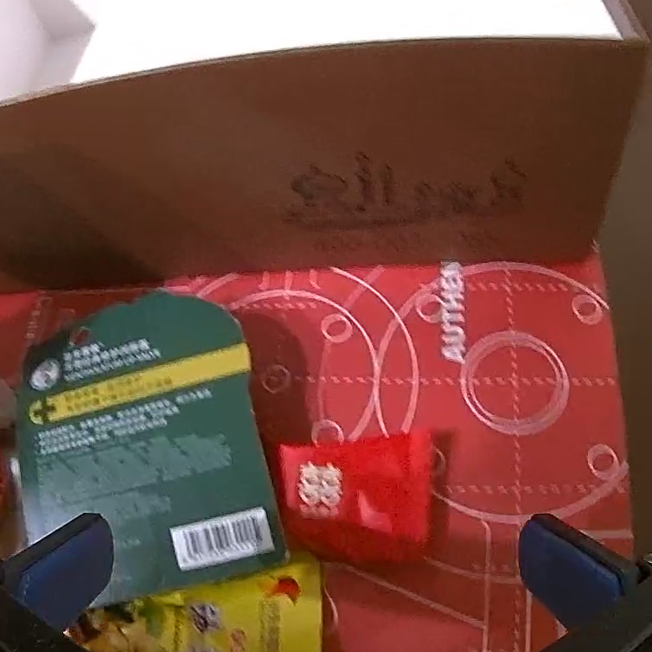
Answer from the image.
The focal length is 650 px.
How long would a straight line from the brown cardboard box at 150,126 to the red snack packet at 356,501 be? Tell me briefly. Answer: Around 146 mm.
Estimate the camera's range to the red snack packet at 356,501. Tell me briefly. Answer: Close to 217 mm.
More than 80 mm wide: is that true of the red snack packet at 356,501? Answer yes or no. Answer: No.
